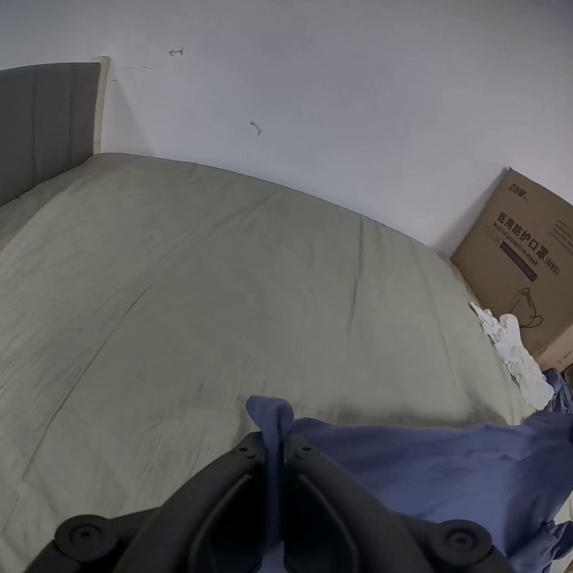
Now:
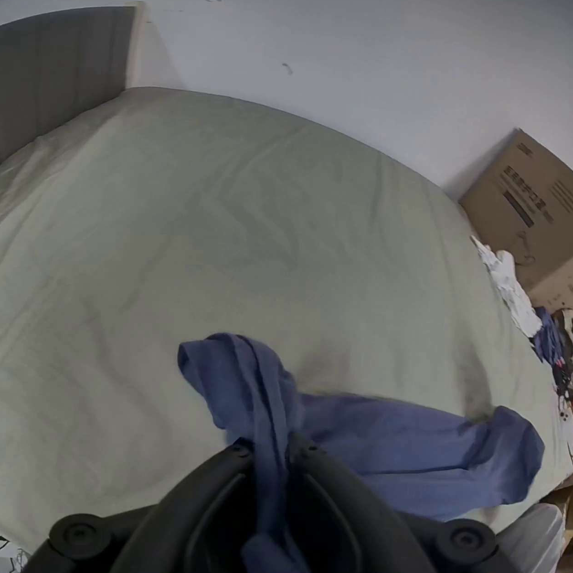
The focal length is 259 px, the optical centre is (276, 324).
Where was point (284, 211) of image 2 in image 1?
[230, 324]
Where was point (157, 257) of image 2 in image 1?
[57, 411]
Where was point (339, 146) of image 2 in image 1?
[315, 214]
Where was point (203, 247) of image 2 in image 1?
[111, 397]
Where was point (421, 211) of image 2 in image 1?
[412, 285]
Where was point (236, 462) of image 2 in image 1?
on the gripper
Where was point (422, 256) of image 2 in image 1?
[417, 353]
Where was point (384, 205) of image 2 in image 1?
[368, 289]
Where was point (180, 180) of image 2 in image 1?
[103, 284]
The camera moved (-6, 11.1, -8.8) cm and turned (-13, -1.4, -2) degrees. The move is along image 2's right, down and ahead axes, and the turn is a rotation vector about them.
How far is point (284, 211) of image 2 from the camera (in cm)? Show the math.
In image 1: (230, 324)
Lens distortion: too large to triangulate
Depth ≈ 39.5 cm
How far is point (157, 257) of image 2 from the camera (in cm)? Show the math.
In image 1: (57, 411)
Lens distortion: too large to triangulate
Depth ≈ 28.1 cm
